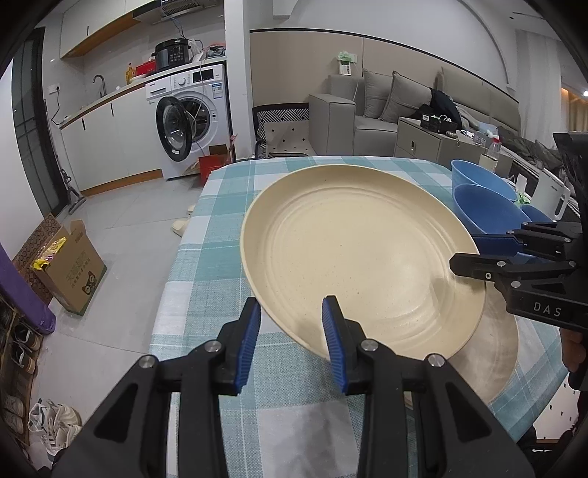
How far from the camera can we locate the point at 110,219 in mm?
1243

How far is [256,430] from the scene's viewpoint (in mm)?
135

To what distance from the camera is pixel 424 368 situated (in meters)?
0.061

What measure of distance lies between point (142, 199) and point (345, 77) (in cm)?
197.4

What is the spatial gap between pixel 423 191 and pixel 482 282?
108 millimetres

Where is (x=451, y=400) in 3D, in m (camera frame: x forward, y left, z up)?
(0.046, -0.052, -0.051)

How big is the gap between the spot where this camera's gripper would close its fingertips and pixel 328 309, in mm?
30

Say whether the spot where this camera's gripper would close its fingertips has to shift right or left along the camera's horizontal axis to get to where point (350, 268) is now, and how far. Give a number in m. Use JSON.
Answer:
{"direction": "right", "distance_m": 0.044}

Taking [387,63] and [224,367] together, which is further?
[387,63]

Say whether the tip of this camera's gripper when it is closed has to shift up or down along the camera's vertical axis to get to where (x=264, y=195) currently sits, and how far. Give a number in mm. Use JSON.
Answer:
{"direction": "up", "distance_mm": 74}

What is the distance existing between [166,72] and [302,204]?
5.712 feet

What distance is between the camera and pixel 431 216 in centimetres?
19.1

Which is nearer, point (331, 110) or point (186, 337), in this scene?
point (186, 337)

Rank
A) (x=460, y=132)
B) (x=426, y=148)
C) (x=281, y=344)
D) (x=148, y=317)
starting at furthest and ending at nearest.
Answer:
(x=460, y=132) > (x=426, y=148) > (x=148, y=317) > (x=281, y=344)

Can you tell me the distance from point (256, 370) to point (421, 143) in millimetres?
1216

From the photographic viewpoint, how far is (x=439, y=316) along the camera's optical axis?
133 mm

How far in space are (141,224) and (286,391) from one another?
1.382 meters

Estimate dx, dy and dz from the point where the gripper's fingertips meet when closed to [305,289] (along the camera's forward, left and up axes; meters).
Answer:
(0.019, -0.009, 0.004)

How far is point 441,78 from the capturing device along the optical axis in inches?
58.57

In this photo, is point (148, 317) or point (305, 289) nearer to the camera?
point (305, 289)

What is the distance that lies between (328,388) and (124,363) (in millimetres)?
778

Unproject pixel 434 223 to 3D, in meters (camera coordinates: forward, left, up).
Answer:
(0.188, -0.138, 0.021)

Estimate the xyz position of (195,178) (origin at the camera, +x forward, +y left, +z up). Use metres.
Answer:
(1.587, 0.752, 0.514)

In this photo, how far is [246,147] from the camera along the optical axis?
1.579m

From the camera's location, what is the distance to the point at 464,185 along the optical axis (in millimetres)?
270

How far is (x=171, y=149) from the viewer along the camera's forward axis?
1338mm

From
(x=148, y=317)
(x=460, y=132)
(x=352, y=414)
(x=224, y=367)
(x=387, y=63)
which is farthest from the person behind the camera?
(x=387, y=63)
